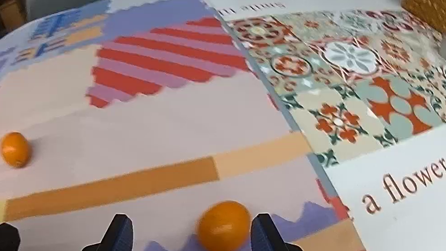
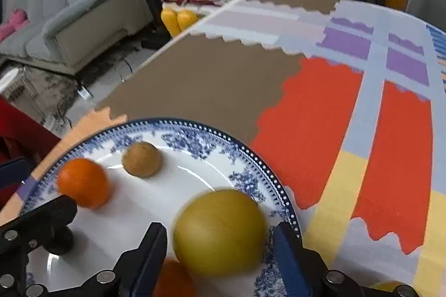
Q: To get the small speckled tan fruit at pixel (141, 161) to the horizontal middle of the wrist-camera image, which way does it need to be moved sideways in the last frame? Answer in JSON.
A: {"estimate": "right"}
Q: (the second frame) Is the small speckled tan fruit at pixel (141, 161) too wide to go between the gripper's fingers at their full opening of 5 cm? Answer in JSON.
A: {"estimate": false}
